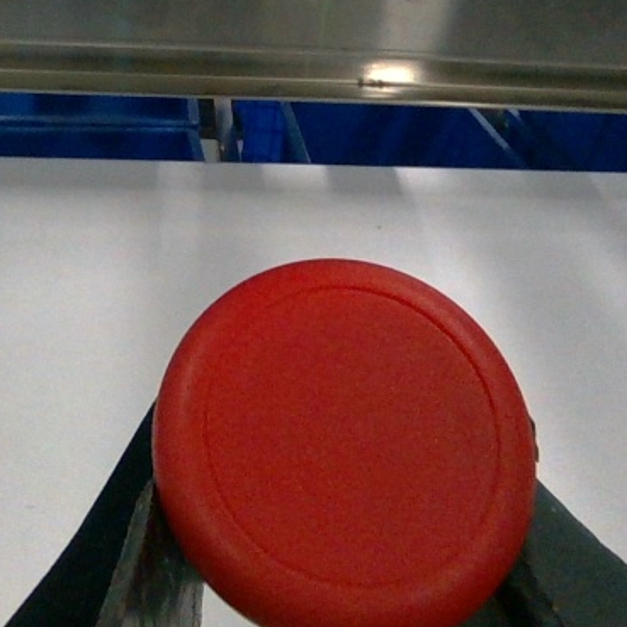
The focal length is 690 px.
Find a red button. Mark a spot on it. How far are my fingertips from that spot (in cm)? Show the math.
Where the fingertips would meet: pixel (295, 398), depth ≈ 10.0 cm
Red button: pixel (345, 440), depth ≈ 6.6 cm
Forward = object depth - fingertip depth = 6.6 - 10.0 = -3.4 cm
Right of the fingertips ≈ 0.2 cm
Down from the fingertips ≈ -0.4 cm
Straight-line distance = √(forward² + right² + down²) = √((-3.4)² + 0.2² + (-0.4)²) = 3.4 cm
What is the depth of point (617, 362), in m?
0.405
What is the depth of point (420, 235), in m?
0.473
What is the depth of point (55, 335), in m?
0.390
